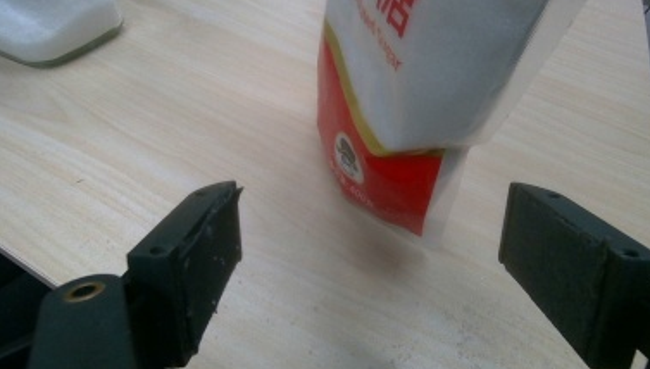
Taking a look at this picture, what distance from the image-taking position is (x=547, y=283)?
0.083 m

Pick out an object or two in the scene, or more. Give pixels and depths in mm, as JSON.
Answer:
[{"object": "bag", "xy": [419, 75], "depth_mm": 103}, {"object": "white container", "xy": [40, 12], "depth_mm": 215}]

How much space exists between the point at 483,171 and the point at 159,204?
0.563ft

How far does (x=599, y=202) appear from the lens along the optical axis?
20.4 centimetres

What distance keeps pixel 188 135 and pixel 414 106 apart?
0.139 meters

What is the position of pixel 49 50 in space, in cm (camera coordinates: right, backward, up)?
(-16.1, -22.1, 7.8)

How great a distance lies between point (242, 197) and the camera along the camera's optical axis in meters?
0.183

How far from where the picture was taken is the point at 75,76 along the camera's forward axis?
228 mm

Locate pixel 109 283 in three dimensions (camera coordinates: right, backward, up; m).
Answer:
(-0.036, -0.064, -0.017)

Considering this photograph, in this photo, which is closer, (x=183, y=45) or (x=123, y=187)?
(x=123, y=187)

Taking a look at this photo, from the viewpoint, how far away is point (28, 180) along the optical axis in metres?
0.179

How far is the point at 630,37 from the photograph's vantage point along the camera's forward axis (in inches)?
13.64

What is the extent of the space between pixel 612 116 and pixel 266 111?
0.244 m

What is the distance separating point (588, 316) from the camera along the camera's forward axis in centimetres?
7.1

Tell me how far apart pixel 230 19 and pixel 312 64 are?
0.273ft

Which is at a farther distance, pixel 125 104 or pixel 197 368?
pixel 125 104

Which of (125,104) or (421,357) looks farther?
(125,104)

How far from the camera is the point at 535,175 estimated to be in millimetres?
213
